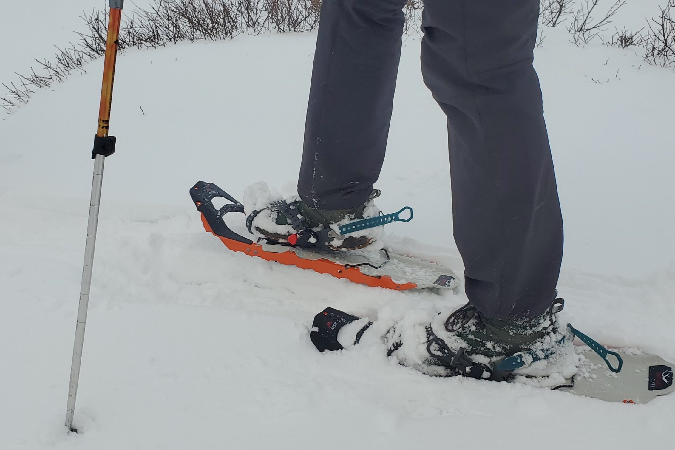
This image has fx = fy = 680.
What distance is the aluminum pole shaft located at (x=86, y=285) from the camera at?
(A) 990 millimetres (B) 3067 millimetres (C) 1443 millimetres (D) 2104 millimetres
(A) 990 millimetres
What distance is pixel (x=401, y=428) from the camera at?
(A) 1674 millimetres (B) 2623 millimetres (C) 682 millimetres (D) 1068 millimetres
(D) 1068 millimetres
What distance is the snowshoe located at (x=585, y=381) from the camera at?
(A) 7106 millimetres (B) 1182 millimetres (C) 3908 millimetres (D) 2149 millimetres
(B) 1182 millimetres
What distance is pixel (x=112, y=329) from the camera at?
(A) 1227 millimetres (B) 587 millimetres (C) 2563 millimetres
(A) 1227 millimetres
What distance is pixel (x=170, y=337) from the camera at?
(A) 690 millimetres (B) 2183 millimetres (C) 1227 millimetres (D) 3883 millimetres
(C) 1227 millimetres
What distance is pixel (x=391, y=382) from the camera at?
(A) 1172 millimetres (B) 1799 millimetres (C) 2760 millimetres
(A) 1172 millimetres
